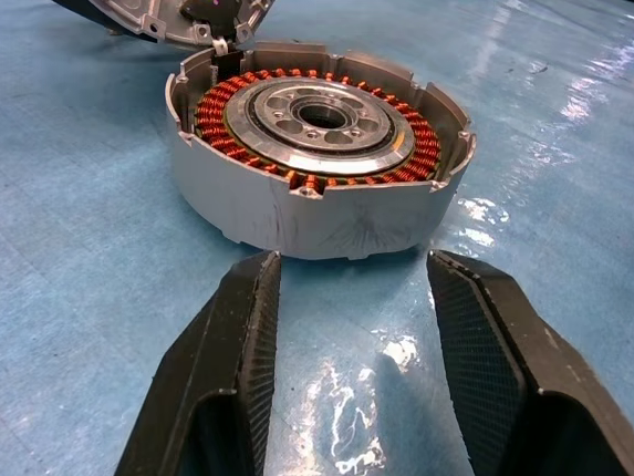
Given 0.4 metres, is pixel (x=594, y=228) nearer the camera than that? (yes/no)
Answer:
yes
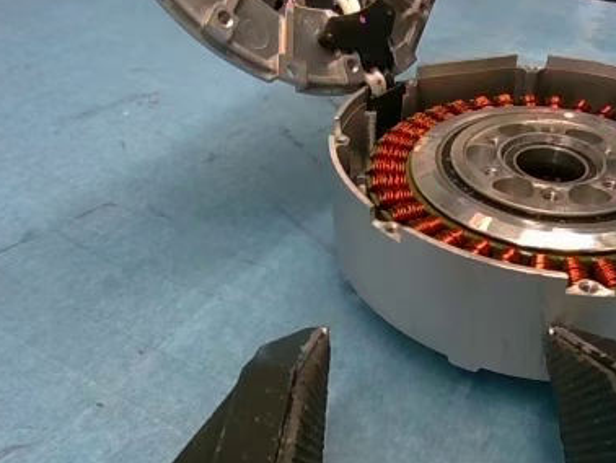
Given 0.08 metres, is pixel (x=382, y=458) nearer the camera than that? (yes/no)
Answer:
no
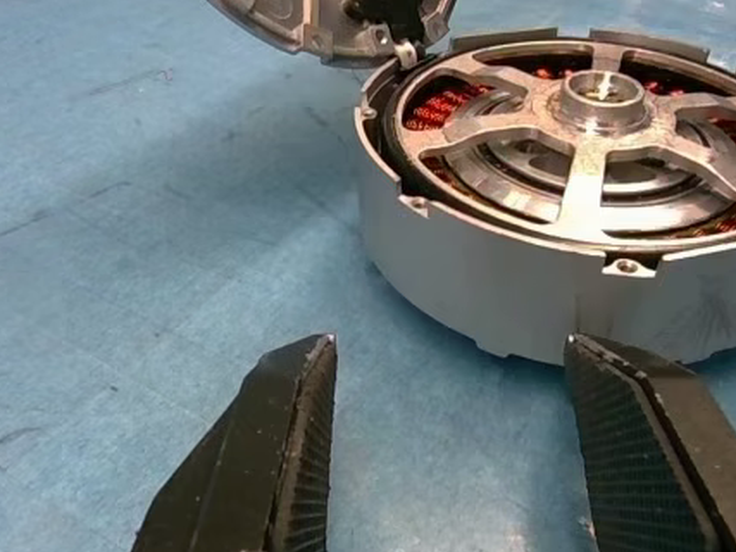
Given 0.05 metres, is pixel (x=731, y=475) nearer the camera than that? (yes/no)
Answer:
no
